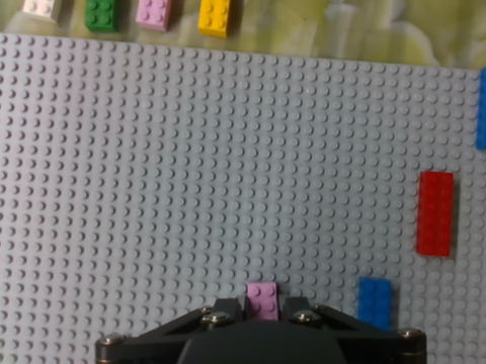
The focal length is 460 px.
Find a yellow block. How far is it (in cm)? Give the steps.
Position in the image: (219, 19)
Edges: (200, 16), (228, 19)
Span in pixels = sqrt((228 - 200)^2 + (19 - 16)^2) = 28 px
True span: about 1.6 cm
Distance from the camera = focal length * true span / span in pixels = 460 * 1.6 / 28 = 26.3 cm
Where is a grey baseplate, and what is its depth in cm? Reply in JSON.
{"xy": [169, 175], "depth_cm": 26.4}
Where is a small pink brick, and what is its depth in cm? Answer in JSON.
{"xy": [156, 19], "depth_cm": 25.9}
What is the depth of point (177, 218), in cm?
26.2
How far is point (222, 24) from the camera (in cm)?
25.9
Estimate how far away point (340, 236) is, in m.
0.26
